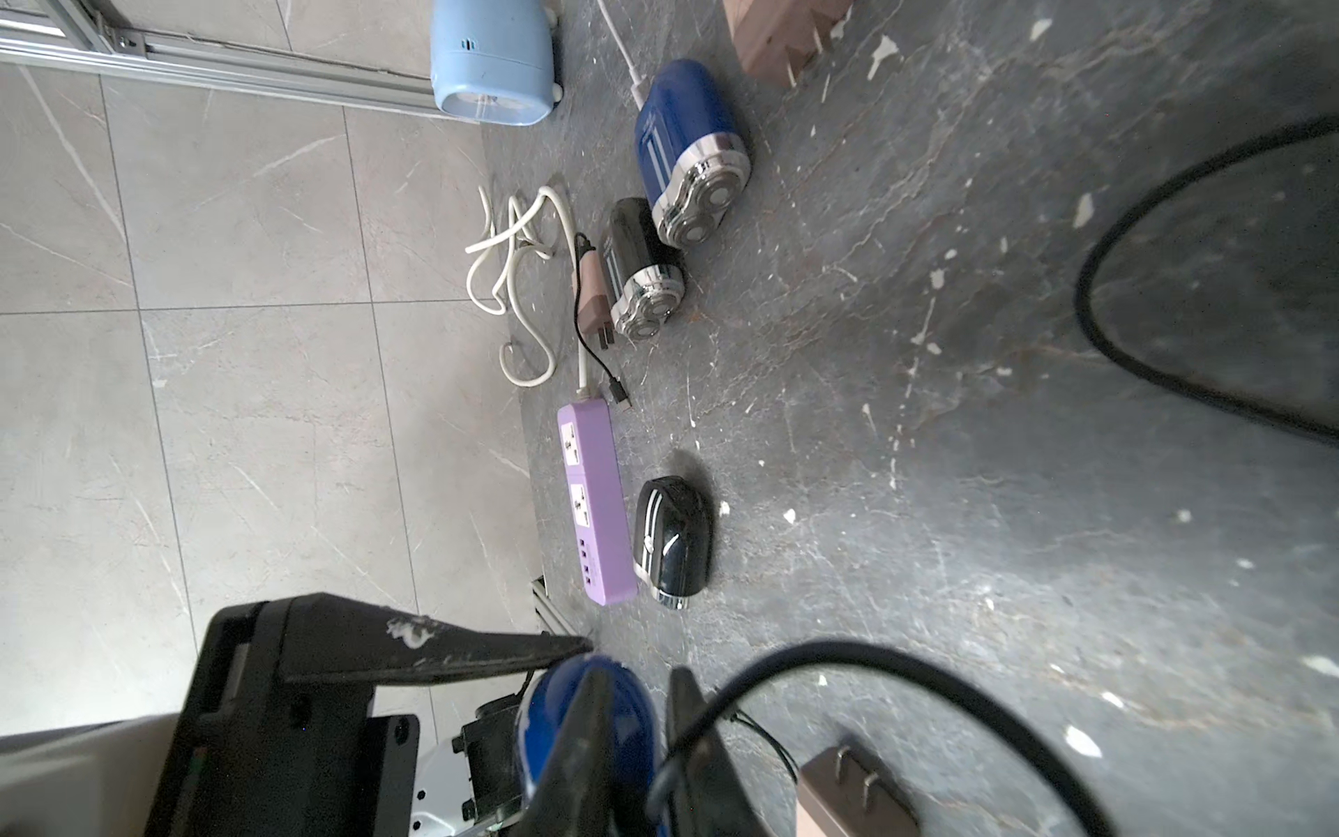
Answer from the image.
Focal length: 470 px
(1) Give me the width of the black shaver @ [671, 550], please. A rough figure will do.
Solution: 0.05 meters
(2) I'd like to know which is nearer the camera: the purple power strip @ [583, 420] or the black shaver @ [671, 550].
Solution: The black shaver
